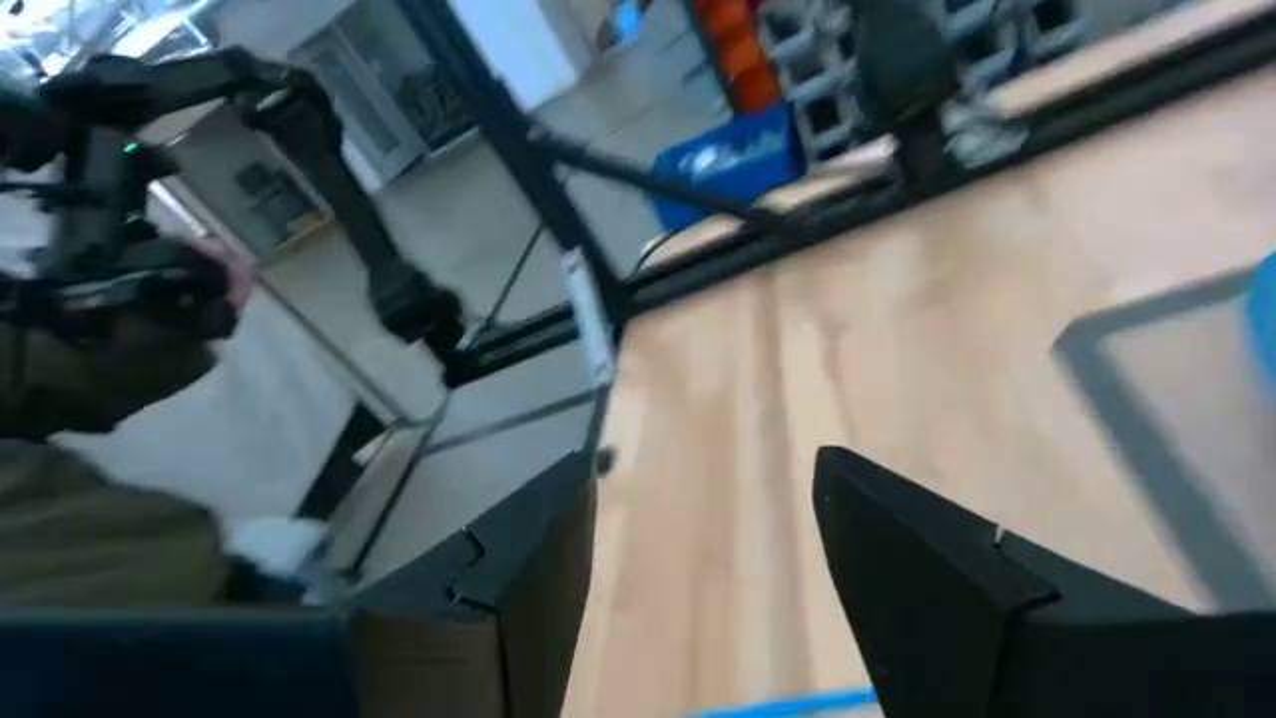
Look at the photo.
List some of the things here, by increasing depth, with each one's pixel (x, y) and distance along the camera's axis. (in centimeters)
- blue round object: [1261, 302], 31.3 cm
- blue plastic bin: [758, 176], 224.7 cm

